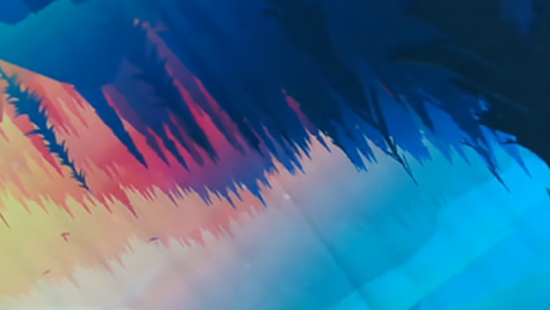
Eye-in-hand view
Prompt: What is the distance between the camera and point (346,214)?
[A] 95.0 centimetres [B] 44.1 centimetres [C] 204.6 centimetres [D] 440.7 centimetres
Response: B

Prompt: What's the camera depth reading for point (181,218)?
[A] 42.9 centimetres [B] 9.8 centimetres [C] 16.1 centimetres [D] 26.2 centimetres
Response: A

Prompt: what depth is point (220,55) at
[A] 78.2 centimetres [B] 43.3 centimetres [C] 24.0 centimetres
Response: B

Prompt: Depth of point (50,29) from the viewer?
[A] 63.6 centimetres [B] 42.2 centimetres
Response: B

